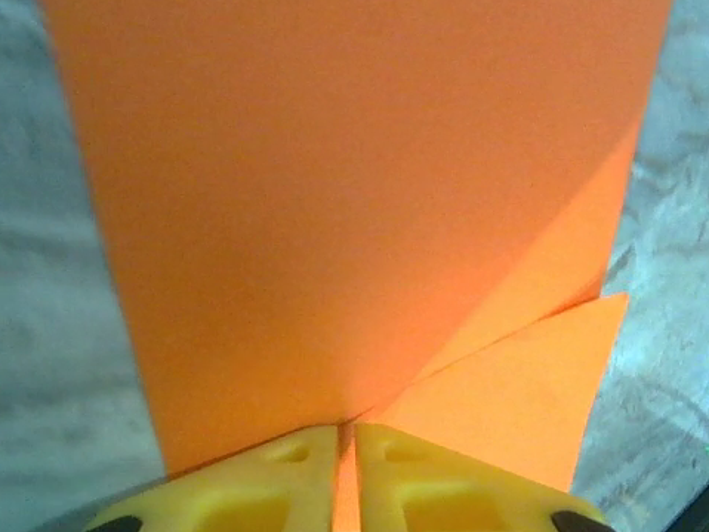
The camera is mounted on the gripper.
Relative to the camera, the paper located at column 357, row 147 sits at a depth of 72 millimetres.
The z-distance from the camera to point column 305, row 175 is 69 millimetres.
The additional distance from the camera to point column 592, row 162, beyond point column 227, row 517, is 39 millimetres.
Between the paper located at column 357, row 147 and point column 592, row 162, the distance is 60 millimetres.
